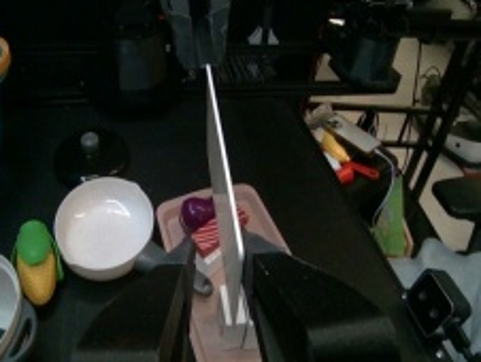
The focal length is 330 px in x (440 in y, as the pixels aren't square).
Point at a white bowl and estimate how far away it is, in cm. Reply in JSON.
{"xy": [101, 226], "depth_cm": 42.1}
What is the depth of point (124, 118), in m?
0.60
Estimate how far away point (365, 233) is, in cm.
46.5
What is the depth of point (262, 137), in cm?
59.4
